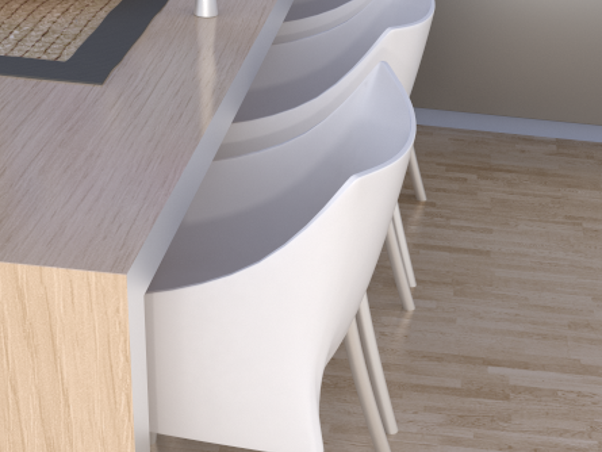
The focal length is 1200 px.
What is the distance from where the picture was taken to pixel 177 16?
2.24 meters

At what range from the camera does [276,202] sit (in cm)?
199

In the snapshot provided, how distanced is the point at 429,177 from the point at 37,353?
2.08 meters

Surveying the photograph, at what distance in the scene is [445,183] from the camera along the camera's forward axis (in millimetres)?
3371

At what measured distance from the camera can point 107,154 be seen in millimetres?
1681

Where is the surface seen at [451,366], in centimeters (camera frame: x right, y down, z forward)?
(32, 30, 254)

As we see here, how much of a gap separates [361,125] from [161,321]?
50cm

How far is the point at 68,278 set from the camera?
1.40 m

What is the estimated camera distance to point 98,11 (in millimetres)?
2236

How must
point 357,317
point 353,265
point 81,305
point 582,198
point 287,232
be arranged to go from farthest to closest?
point 582,198 > point 357,317 > point 287,232 > point 353,265 > point 81,305

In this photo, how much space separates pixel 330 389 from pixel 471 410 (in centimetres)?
29

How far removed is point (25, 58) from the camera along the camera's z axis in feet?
6.54

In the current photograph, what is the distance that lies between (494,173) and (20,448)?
2168mm

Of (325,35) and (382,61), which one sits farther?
(325,35)

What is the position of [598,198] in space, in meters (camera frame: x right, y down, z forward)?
(0.83, -0.08, 3.33)

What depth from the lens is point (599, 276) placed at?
2.92 metres

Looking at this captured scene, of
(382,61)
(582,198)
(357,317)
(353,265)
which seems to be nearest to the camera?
(353,265)

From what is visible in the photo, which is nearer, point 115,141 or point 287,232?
point 115,141

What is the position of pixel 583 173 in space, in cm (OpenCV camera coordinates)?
(82, -15, 347)

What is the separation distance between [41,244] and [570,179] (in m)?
2.27

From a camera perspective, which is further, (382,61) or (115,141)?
(382,61)

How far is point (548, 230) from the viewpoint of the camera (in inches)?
123

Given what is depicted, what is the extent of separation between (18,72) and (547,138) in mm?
2130
